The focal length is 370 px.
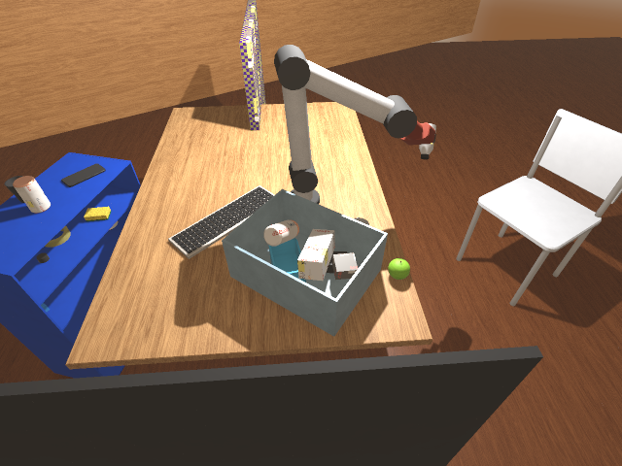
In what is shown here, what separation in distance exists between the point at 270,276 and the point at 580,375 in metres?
1.611

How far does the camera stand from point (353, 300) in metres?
1.088

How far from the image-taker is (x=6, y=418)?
615 millimetres

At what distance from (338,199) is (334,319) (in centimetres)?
62.7

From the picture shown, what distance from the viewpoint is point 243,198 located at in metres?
1.491

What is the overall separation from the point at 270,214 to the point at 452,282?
51.65 inches

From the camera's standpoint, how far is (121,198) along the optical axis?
5.417 ft

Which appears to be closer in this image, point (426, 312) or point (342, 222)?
point (342, 222)

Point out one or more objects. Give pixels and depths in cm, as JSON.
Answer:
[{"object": "keyboard", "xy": [219, 222], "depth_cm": 138.9}, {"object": "jar", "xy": [281, 232], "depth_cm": 112.7}, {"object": "box", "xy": [344, 265], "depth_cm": 114.5}]

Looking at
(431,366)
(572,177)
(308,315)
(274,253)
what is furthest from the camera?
(572,177)

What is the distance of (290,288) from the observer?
1045 mm

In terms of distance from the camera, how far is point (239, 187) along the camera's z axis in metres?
1.569

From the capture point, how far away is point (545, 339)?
185.8 centimetres

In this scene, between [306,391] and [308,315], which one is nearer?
[306,391]

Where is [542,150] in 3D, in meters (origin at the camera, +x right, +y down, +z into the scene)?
(1.204, -0.427, 1.931)

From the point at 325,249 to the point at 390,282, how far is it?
25.8 centimetres

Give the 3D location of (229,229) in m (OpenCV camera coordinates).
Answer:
(-0.298, -0.013, 1.367)

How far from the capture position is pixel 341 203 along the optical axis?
4.895ft
